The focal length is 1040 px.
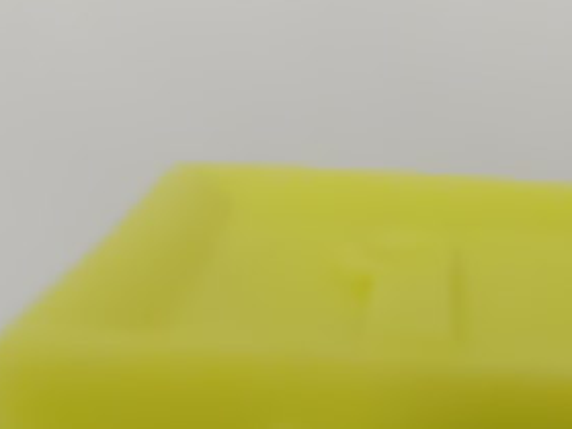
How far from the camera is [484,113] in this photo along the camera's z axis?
0.35 metres

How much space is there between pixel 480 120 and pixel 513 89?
0.050ft

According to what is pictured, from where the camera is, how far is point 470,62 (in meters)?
0.35

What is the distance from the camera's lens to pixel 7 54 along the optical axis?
1.200ft

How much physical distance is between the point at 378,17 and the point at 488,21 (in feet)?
0.12

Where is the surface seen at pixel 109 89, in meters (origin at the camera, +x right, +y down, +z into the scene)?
(-0.060, -0.043, 0.365)

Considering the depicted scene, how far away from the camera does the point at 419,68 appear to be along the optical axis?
0.35m

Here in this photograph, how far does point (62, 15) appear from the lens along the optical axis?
36.1 centimetres

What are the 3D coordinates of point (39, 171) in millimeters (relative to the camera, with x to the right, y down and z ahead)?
(-85, -15, 375)

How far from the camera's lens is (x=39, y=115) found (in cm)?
37.0

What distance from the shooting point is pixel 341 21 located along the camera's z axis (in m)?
0.35

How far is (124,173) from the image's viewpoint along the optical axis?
0.37 m

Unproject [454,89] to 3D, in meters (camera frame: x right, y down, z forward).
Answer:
(0.057, -0.043, 0.352)

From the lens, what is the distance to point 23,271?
1.264 ft

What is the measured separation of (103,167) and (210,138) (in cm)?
3.9

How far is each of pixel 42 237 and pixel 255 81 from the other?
95 mm

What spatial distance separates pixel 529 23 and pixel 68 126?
16.2cm
